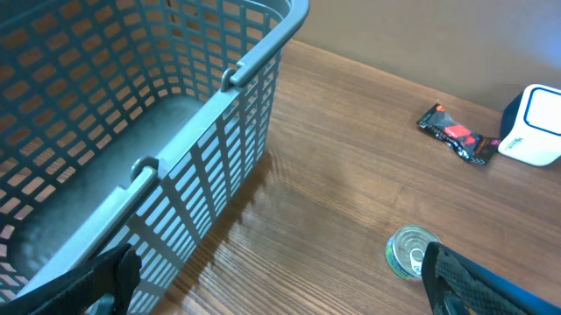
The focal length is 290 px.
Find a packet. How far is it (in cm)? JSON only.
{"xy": [476, 147], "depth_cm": 53.3}
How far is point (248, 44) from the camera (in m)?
0.387
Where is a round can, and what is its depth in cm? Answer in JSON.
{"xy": [408, 243], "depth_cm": 40.5}
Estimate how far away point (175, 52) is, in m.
0.467
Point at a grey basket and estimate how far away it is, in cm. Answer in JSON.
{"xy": [138, 77], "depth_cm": 47.2}
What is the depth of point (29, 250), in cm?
38.3
